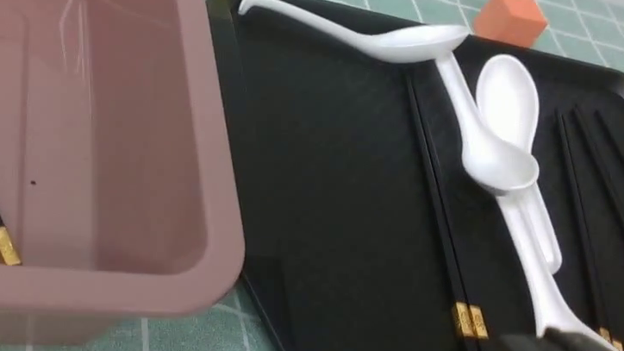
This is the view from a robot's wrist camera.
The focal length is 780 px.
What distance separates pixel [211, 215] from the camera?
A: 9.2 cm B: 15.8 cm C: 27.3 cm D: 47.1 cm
C: 27.3 cm
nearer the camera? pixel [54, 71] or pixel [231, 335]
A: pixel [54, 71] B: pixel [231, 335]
B: pixel [231, 335]
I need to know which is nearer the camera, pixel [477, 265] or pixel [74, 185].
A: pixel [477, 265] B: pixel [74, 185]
B: pixel [74, 185]
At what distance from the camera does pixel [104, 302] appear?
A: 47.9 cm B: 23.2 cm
B: 23.2 cm
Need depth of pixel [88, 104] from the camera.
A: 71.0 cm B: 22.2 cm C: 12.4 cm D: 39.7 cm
D: 39.7 cm
